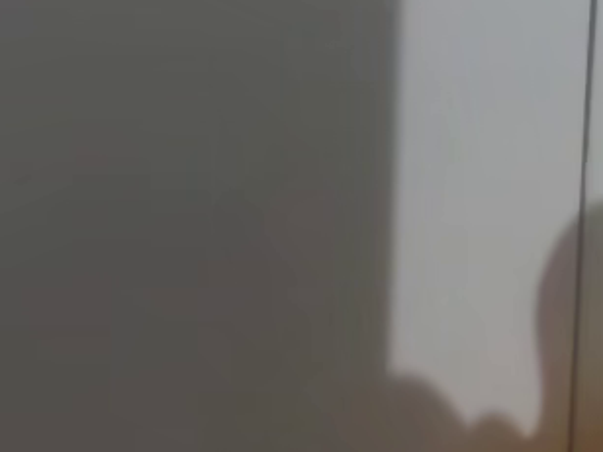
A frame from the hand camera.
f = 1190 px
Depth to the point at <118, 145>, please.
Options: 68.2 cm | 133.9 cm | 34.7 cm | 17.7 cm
34.7 cm
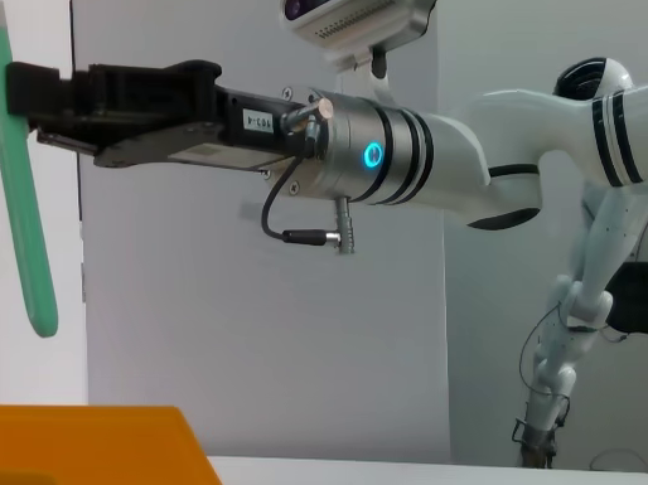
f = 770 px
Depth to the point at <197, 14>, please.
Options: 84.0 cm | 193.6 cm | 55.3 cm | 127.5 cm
84.0 cm
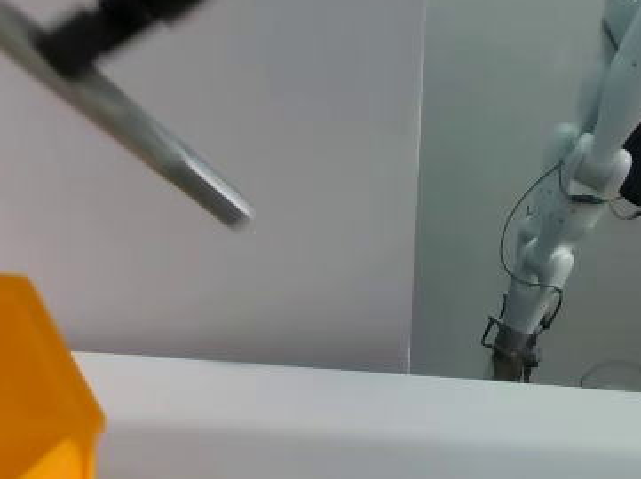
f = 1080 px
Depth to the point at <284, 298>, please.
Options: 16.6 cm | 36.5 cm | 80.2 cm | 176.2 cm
80.2 cm
